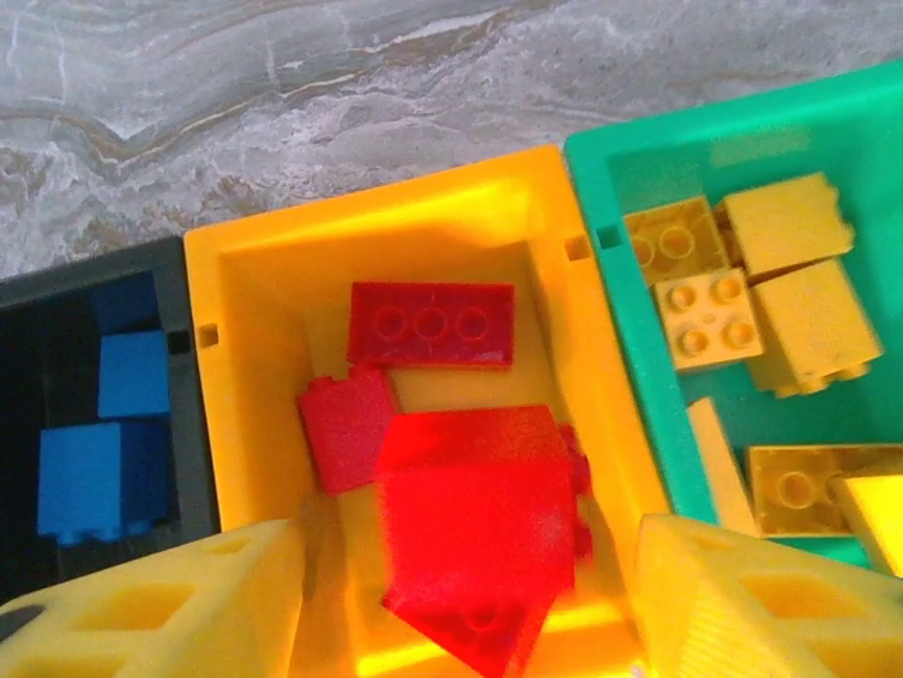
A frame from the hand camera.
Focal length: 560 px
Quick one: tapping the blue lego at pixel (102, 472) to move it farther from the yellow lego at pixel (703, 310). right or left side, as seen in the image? right
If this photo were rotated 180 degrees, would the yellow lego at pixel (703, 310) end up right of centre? no
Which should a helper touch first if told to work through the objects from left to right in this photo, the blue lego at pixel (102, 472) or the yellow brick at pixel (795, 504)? the blue lego
